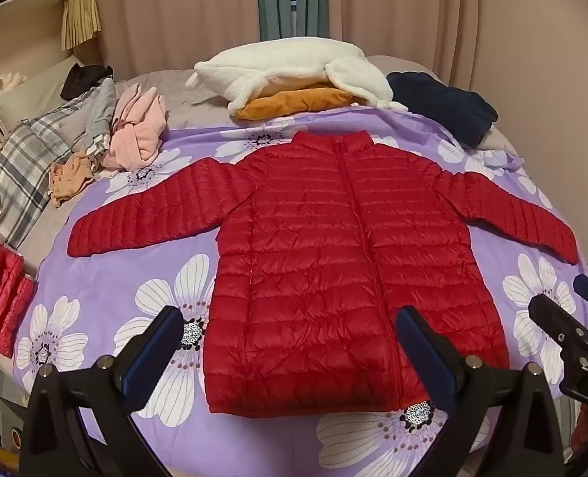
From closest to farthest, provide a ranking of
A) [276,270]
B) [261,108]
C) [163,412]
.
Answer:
[163,412], [276,270], [261,108]

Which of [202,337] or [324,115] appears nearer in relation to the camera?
[202,337]

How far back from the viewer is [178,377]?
251 millimetres

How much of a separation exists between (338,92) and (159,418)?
0.738 metres

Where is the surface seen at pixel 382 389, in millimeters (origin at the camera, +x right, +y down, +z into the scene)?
(87, 148, 204)

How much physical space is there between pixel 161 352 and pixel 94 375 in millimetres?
30

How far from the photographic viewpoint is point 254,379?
9.16 inches

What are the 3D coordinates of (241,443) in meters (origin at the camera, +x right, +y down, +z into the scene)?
(-0.056, 0.218, 0.200)

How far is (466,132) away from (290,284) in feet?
2.068

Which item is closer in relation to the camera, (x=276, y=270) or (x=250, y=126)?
(x=276, y=270)

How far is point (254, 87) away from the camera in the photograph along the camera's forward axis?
0.544 m

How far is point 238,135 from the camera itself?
61.8 cm

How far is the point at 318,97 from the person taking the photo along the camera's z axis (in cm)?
56.8

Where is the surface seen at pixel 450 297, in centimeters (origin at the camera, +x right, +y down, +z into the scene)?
(20.8, 7.9, 28.3)

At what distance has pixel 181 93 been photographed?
804 mm

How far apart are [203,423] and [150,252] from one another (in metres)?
0.298

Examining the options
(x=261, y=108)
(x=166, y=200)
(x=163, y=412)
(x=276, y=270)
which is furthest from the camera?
(x=261, y=108)

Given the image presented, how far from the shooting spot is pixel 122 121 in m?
0.577

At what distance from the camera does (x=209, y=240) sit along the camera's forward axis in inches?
16.02

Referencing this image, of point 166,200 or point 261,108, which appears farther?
point 261,108

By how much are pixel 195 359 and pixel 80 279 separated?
30.7cm

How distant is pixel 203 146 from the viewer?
64.2cm
